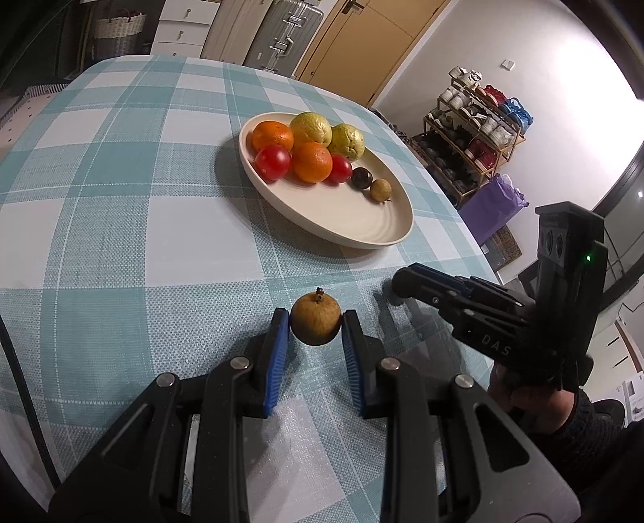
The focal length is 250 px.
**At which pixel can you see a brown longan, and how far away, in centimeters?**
<316, 324>, 13 cm

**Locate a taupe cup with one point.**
I don't see a taupe cup.

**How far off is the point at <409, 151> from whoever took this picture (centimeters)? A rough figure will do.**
Roughly 59 cm.

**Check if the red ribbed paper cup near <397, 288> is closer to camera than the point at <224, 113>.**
I can't see the red ribbed paper cup here.

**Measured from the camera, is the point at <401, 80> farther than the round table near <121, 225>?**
yes

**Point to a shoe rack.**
<475, 133>

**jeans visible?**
no

